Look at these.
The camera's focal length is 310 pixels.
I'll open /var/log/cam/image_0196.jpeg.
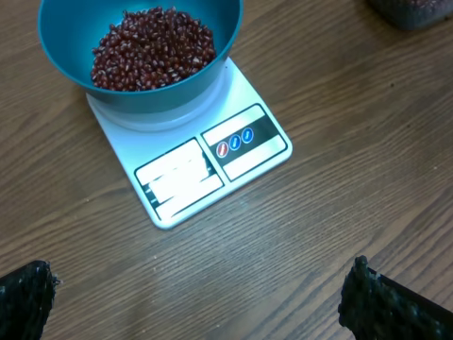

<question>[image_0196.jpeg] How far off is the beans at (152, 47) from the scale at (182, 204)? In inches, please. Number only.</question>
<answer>6.0</answer>
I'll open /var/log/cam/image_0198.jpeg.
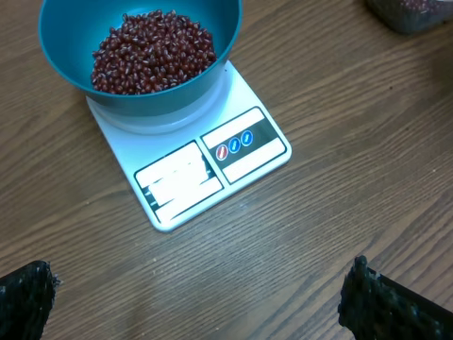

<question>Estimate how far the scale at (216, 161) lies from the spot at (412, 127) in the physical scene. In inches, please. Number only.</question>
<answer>8.3</answer>
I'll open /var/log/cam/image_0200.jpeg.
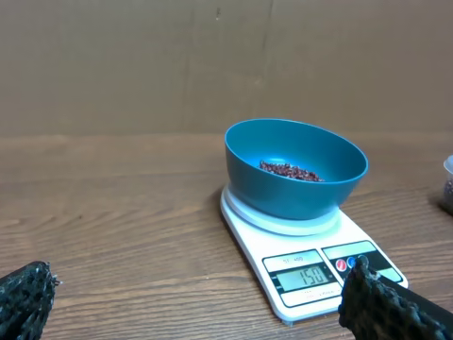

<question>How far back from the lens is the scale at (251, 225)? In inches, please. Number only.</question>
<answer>14.0</answer>
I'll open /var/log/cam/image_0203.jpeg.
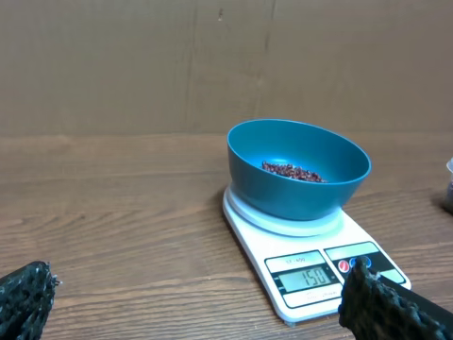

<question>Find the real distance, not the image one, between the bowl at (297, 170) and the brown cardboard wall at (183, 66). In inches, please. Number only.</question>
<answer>11.6</answer>
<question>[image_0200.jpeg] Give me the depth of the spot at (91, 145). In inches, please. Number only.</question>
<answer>20.7</answer>
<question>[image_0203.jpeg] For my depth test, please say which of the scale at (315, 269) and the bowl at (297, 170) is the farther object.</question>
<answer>bowl</answer>
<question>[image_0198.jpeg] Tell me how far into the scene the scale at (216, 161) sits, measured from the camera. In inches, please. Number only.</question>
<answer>11.6</answer>
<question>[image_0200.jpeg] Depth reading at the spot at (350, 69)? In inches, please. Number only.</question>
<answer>27.0</answer>
